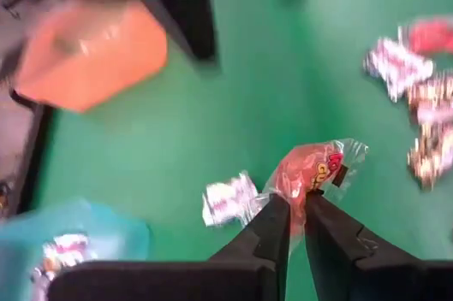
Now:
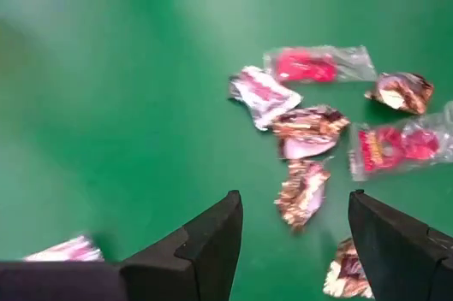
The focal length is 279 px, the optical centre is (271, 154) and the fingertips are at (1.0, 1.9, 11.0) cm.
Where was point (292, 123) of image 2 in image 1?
[425, 92]
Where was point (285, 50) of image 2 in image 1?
[420, 22]
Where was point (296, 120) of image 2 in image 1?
[430, 89]
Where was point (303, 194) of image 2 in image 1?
[435, 154]
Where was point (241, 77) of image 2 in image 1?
[375, 50]
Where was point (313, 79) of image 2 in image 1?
[451, 47]
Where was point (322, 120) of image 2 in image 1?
out of view
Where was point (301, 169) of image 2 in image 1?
[434, 131]
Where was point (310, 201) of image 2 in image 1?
[442, 161]
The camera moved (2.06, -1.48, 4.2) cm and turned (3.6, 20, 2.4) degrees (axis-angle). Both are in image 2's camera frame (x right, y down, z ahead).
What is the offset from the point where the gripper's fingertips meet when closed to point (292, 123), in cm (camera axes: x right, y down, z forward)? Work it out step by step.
Same point in image 1: (425, 92)
Lens distortion: small, but the shift is too small to rely on once the turn is undone
Depth by eye ~ 17.4 cm
Right of the camera = (x - centre x) * depth / focal length = (292 - 271) * 17.4 / 279 = 1.3 cm
Down from the camera = (y - centre y) * depth / focal length = (123 - 154) * 17.4 / 279 = -1.9 cm
Offset = (right, down, depth) - fingertips = (1.3, -1.9, 17.4) - (1.0, 1.9, 11.0) = (0.3, -3.8, 6.4) cm
Is that point where the fingertips would close? no
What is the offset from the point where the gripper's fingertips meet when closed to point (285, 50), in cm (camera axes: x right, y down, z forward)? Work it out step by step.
Same point in image 1: (420, 22)
Lens distortion: small, but the shift is too small to rely on once the turn is undone
Depth by eye ~ 20.8 cm
Right of the camera = (x - centre x) * depth / focal length = (285 - 271) * 20.8 / 279 = 1.0 cm
Down from the camera = (y - centre y) * depth / focal length = (50 - 154) * 20.8 / 279 = -7.8 cm
Offset = (right, down, depth) - fingertips = (1.0, -7.8, 20.8) - (1.0, 1.9, 11.0) = (0.0, -9.7, 9.8) cm
Is that point where the fingertips would close? no
